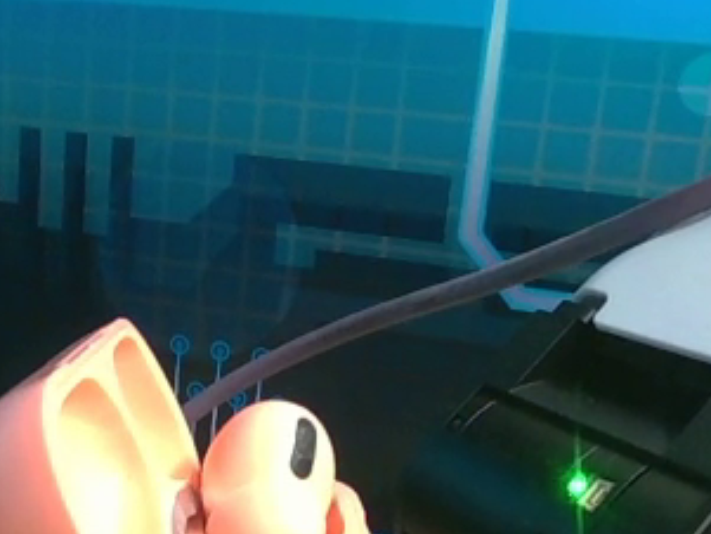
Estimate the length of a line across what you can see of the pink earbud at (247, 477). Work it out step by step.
Actual span ≈ 1.4 cm
Opposite edges: (201, 477), (334, 477)
Span in pixels = 334 - 201 = 133 px
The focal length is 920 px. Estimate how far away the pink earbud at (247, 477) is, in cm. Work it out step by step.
Depth = focal length × actual span / span in pixels = 920 × 1.4 / 133 = 9.7 cm
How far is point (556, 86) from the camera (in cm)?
67.4
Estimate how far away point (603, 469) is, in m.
0.171
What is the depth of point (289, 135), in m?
0.733
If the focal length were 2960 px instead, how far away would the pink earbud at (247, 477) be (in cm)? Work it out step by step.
Depth = focal length × actual span / span in pixels = 2960 × 1.4 / 133 = 31.2 cm
